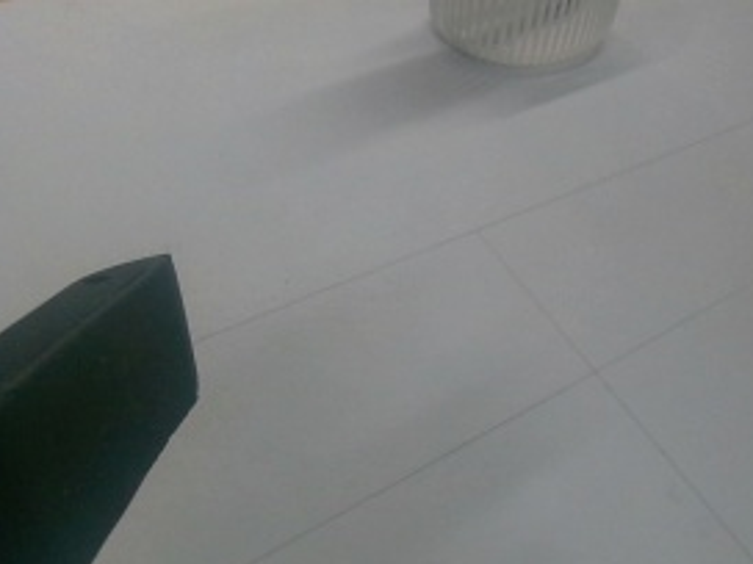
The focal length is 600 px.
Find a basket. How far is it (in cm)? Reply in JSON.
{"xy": [527, 31], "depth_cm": 35.6}
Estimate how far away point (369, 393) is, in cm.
23.7
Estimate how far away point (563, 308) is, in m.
0.273
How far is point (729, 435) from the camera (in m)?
0.243
